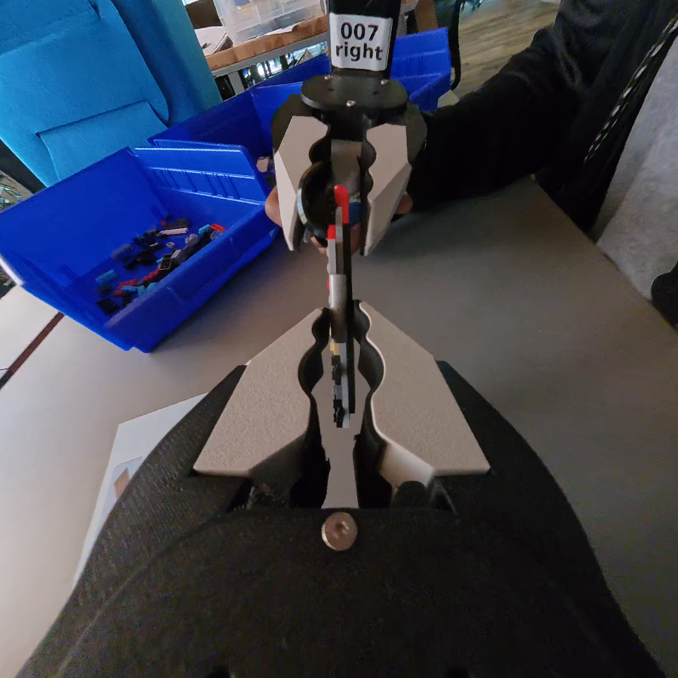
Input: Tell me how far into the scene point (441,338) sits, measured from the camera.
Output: About 0.213 m.
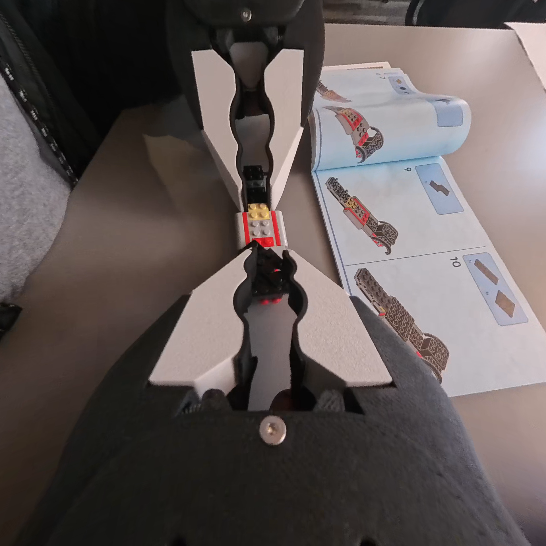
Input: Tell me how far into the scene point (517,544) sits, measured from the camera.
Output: About 0.041 m.
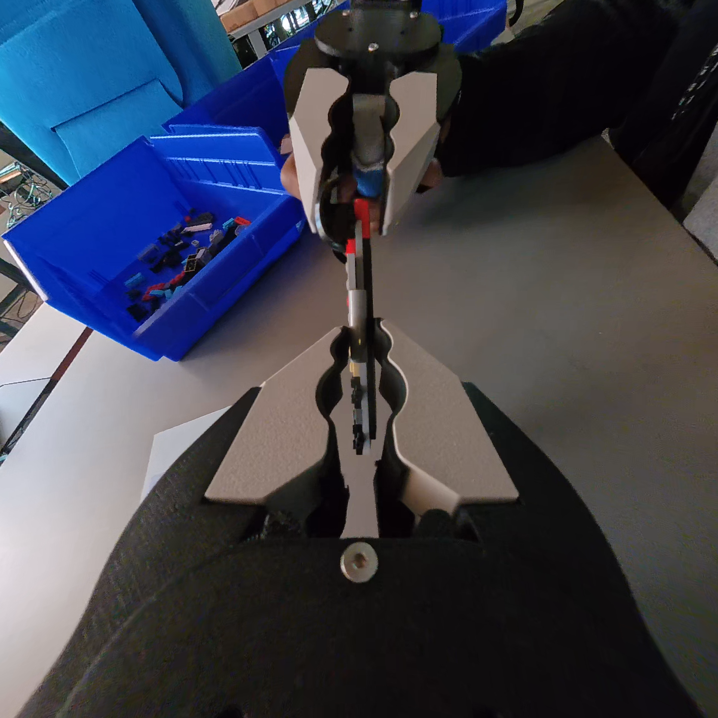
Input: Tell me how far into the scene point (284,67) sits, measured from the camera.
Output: About 0.464 m.
